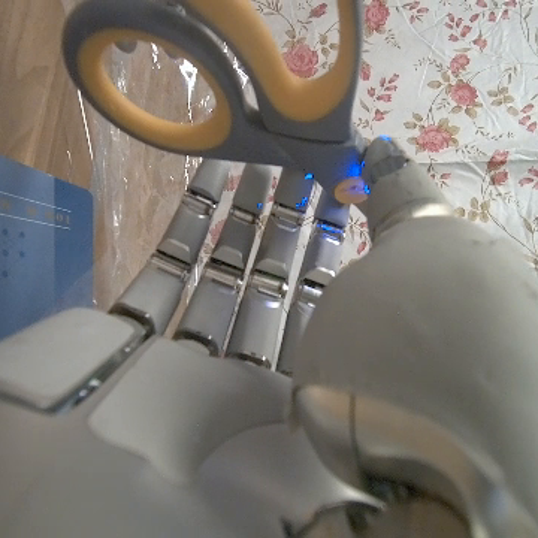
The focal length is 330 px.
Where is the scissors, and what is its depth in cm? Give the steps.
Location: (296, 135)
Edge pixels: (90, 101), (353, 101)
Size in pixels = 353 - 90 = 263 px
Physical size ≈ 7.7 cm
Distance from the camera = focal length × physical size / size in pixels = 330 × 7.7 / 263 = 9.7 cm
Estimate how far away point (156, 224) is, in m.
0.453
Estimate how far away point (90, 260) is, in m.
0.293
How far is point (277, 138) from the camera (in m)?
0.107
